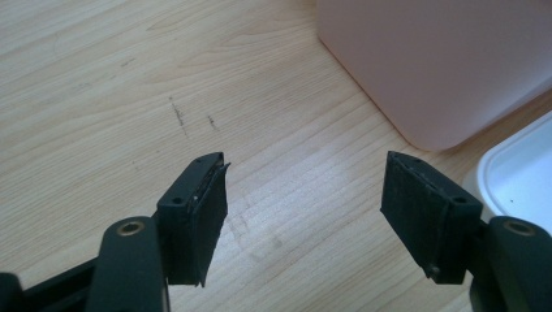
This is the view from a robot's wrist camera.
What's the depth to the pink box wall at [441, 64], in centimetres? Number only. 14.0
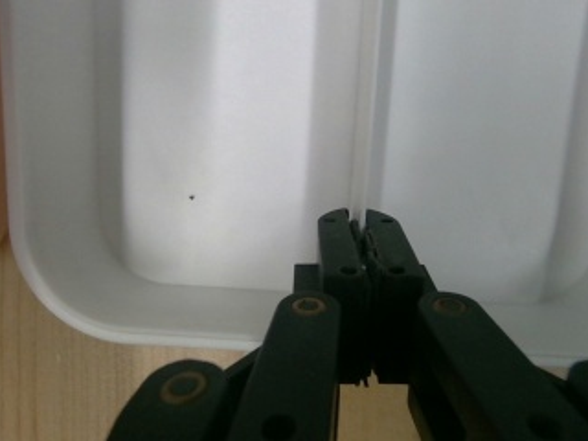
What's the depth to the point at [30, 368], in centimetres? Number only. 13.2
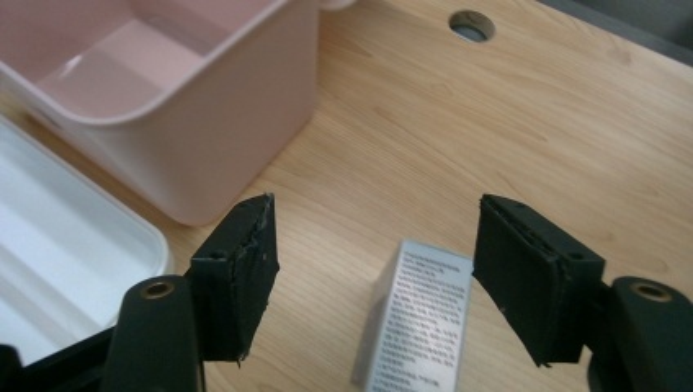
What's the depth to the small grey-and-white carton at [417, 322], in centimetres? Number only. 15.0
